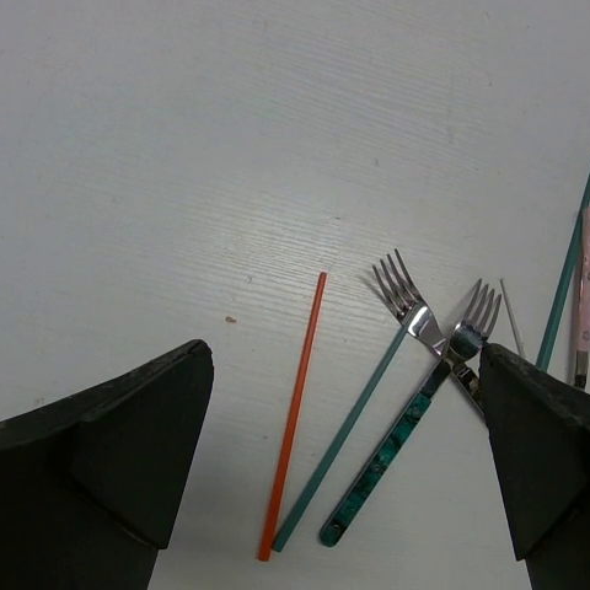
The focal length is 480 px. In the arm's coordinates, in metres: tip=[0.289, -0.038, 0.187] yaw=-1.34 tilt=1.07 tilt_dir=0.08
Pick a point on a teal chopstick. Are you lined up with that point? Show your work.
Teal chopstick: at (330, 455)
Where the gripper would land, going straight down: (282, 366)
Error right in the picture ~ 0.033 m
Error up in the picture ~ -0.057 m
Picture right, in the arm's axes = (cos(yaw), sin(yaw)) = (cos(-1.34), sin(-1.34)) = (0.229, -0.973)
Picture up, in the arm's axes = (-sin(yaw), cos(yaw)) = (0.973, 0.229)
Move = error right * picture right + error up * picture up = 0.033 * (0.229, -0.973) + (-0.057) * (0.973, 0.229) = (-0.048, -0.045) m
Goal = tip + move = (0.289, -0.038) + (-0.048, -0.045) = (0.241, -0.083) m
Length of the move = sqrt((-0.048)**2 + (-0.045)**2) = 0.066 m
Lined up (within 0.02 m)? 0.066 >= 0.02, so no
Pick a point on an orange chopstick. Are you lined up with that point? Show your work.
Orange chopstick: at (269, 525)
Where the gripper would land, going straight down: (282, 366)
Error right in the picture ~ -0.005 m
Error up in the picture ~ -0.100 m
Picture right, in the arm's axes = (cos(yaw), sin(yaw)) = (cos(-1.34), sin(-1.34)) = (0.229, -0.973)
Picture up, in the arm's axes = (-sin(yaw), cos(yaw)) = (0.973, 0.229)
Move = error right * picture right + error up * picture up = -0.005 * (0.229, -0.973) + (-0.100) * (0.973, 0.229) = (-0.098, -0.018) m
Goal = tip + move = (0.289, -0.038) + (-0.098, -0.018) = (0.191, -0.056) m
Length of the move = sqrt((-0.098)**2 + (-0.018)**2) = 0.100 m
Lined up (within 0.02 m)? 0.100 >= 0.02, so no
